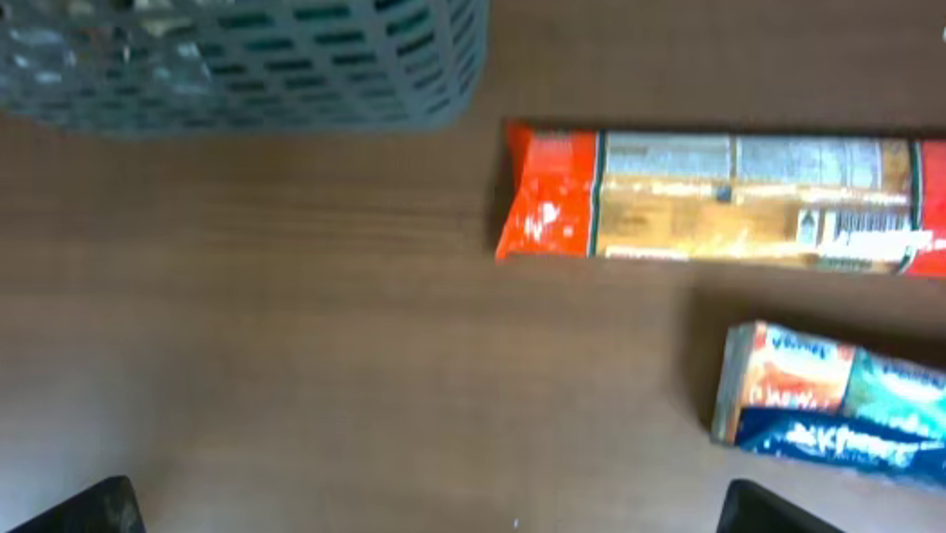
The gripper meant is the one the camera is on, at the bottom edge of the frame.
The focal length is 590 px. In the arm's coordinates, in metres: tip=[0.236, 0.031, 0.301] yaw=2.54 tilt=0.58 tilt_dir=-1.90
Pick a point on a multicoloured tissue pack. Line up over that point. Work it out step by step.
Multicoloured tissue pack: at (840, 405)
Where the gripper would land: (511, 402)
Error right in the image ≈ 0.177 m
Error up in the image ≈ 0.005 m
Image right, in the arm's axes = (cos(yaw), sin(yaw)) = (cos(2.54), sin(2.54)) = (-0.824, 0.566)
Image up, in the arm's axes = (-sin(yaw), cos(yaw)) = (-0.566, -0.824)
Move = error right · image right + error up · image up = 0.177 · (-0.824, 0.566) + 0.005 · (-0.566, -0.824) = (-0.149, 0.096) m
Goal = tip + move = (0.236, 0.031) + (-0.149, 0.096) = (0.087, 0.127) m
Length of the move = √((-0.149)² + 0.096²) = 0.177 m
Lined up before moving (within 0.02 m)? 0.177 ≥ 0.02, so no
